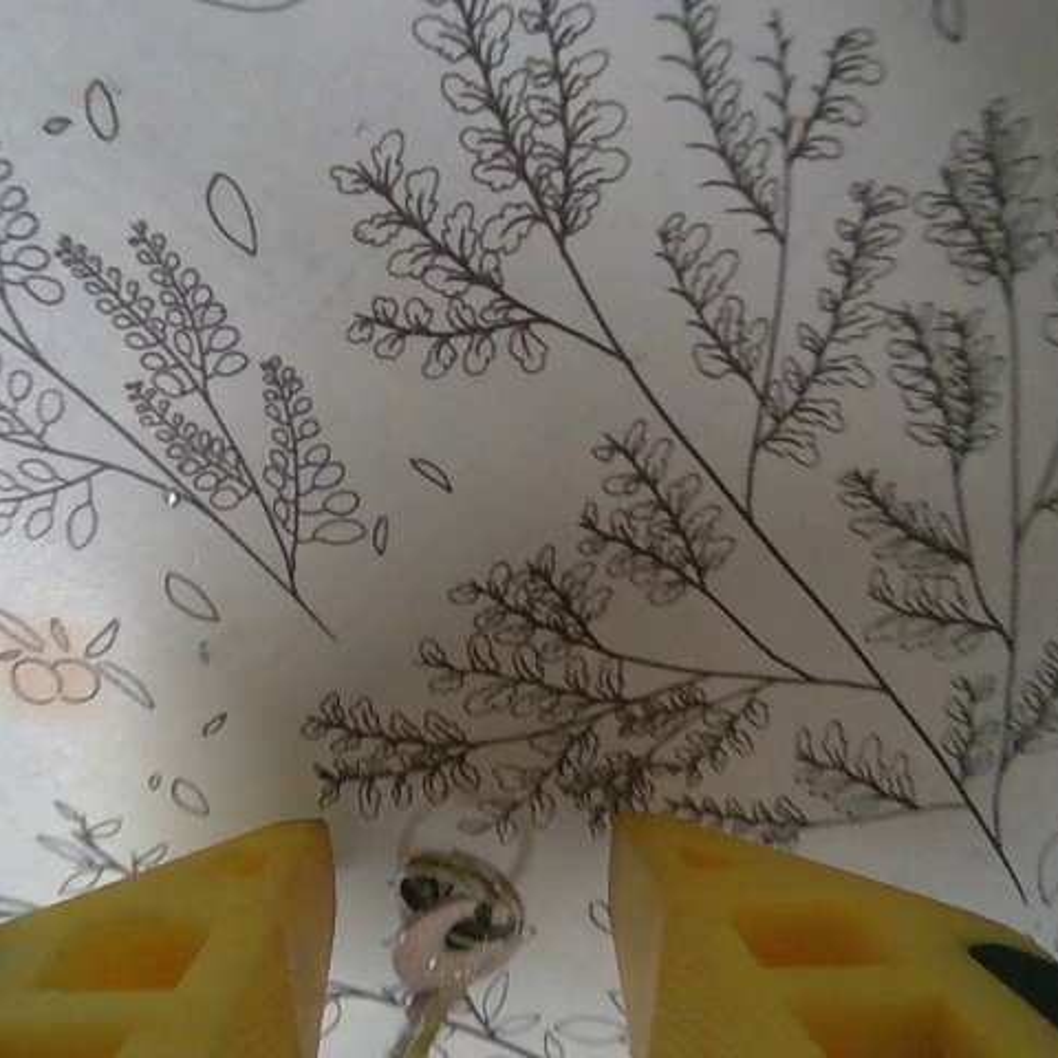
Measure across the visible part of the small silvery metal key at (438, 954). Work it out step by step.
True size ≈ 1.5 cm
Edges: (393, 954), (514, 954)
Size in pixels = 514 - 393 = 121 px
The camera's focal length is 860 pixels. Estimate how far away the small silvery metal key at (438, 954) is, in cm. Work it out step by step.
Depth = focal length × true size / size in pixels = 860 × 1.5 / 121 = 10.7 cm
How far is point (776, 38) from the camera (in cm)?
7.4
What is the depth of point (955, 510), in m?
0.09
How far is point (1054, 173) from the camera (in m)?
0.08
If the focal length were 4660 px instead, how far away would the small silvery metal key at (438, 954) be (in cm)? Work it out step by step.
Depth = focal length × true size / size in pixels = 4660 × 1.5 / 121 = 57.8 cm
